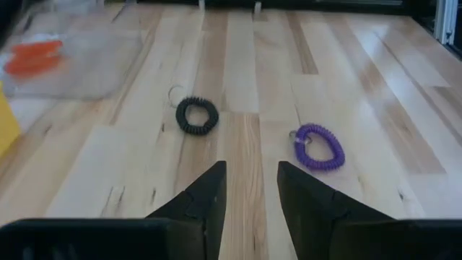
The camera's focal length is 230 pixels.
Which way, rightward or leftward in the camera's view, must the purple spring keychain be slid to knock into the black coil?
Leftward
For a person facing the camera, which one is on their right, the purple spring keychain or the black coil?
The black coil
